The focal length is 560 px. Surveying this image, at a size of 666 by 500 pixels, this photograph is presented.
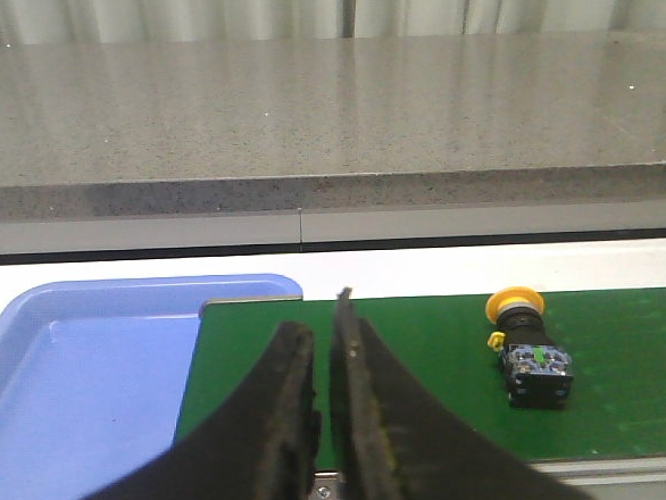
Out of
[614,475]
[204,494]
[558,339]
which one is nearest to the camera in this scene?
[204,494]

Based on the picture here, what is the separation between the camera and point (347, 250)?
626 millimetres

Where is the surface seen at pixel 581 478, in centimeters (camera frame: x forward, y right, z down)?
(32.2, 13.8, 12.7)

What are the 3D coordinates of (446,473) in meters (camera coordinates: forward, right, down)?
(0.066, 0.013, 0.025)

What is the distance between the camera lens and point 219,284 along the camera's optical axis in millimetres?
517

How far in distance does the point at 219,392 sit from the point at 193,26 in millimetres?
941

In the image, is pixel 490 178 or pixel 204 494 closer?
pixel 204 494

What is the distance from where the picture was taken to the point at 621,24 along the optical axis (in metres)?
1.15

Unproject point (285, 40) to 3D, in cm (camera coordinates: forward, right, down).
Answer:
(111.5, -9.6, -42.5)

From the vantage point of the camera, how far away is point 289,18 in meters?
1.11

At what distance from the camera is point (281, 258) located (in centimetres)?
61.0

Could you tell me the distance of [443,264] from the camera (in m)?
0.60

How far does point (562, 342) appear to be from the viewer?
1.277 feet

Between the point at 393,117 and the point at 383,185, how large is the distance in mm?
169

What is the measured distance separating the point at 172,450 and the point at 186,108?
73.4cm

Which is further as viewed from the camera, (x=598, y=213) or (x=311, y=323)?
(x=598, y=213)

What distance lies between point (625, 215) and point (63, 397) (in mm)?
577

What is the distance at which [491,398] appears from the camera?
13.79 inches

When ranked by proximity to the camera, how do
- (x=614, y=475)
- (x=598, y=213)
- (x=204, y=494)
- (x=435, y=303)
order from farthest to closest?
(x=598, y=213)
(x=435, y=303)
(x=614, y=475)
(x=204, y=494)

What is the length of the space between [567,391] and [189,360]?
0.29 m

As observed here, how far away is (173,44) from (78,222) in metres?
0.63

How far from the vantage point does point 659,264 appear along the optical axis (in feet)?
1.94

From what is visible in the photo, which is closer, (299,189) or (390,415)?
(390,415)
